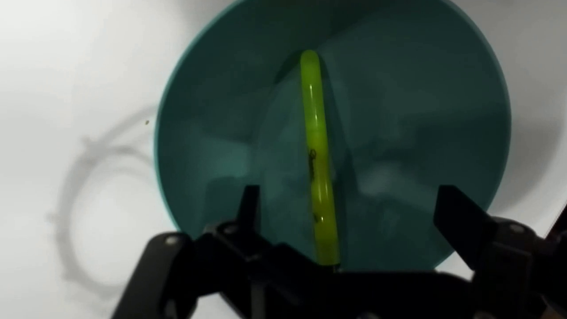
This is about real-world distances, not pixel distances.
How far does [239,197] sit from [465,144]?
0.138m

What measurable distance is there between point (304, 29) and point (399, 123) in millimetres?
91

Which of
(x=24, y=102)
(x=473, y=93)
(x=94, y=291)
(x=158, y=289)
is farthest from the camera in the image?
(x=94, y=291)

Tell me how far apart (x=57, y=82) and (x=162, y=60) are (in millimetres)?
62

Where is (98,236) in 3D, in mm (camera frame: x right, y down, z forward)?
(-132, 53, 229)

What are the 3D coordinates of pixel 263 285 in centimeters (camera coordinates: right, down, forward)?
(-0.6, 3.5, 9.3)

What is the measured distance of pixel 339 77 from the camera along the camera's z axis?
206 millimetres

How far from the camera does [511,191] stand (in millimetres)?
255

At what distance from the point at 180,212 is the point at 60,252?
5.16 inches

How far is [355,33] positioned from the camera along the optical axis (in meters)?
0.180

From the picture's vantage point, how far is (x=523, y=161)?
0.246 metres

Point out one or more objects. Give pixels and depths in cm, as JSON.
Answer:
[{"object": "green bowl", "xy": [420, 89], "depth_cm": 19.2}, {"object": "yellow pen", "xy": [317, 155], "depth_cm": 19.8}]

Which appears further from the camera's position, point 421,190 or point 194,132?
point 421,190

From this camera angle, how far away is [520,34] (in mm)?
210

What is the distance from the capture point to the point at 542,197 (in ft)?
0.850

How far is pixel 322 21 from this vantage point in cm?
16.7

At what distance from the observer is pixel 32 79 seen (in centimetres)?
18.8

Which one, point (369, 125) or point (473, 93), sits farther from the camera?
point (369, 125)
